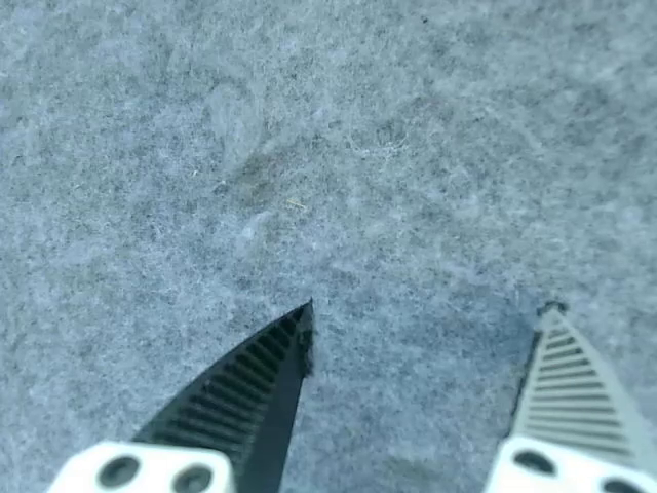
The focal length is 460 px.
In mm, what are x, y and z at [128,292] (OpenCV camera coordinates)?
(-68, 16, 158)

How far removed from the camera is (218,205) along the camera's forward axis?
5.82 inches

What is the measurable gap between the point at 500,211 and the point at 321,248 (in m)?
0.050

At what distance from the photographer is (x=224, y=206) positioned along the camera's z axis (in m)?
0.147

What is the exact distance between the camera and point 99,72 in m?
0.166

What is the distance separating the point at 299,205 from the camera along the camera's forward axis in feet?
0.458

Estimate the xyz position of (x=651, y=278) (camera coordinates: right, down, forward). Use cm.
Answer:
(7.8, 0.8, 11.2)

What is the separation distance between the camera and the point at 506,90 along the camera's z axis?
0.404ft

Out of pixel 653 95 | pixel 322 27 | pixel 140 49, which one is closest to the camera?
pixel 653 95

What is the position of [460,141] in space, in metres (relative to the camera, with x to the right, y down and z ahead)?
(0.036, -0.028, 0.126)

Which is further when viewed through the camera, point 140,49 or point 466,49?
point 140,49

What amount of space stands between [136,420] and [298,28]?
13.7 centimetres

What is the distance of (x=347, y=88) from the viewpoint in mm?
137

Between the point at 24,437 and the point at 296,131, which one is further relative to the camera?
the point at 24,437

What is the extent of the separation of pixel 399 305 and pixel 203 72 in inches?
3.85

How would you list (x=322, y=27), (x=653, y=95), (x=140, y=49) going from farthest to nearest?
(x=140, y=49), (x=322, y=27), (x=653, y=95)

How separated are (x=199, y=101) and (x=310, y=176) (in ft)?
0.155

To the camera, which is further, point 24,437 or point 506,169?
point 24,437

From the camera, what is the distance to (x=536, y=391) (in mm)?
83

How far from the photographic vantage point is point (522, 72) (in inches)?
4.81

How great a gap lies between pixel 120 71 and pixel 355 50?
0.279 feet

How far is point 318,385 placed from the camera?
136mm

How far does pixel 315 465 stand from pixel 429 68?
0.118 meters
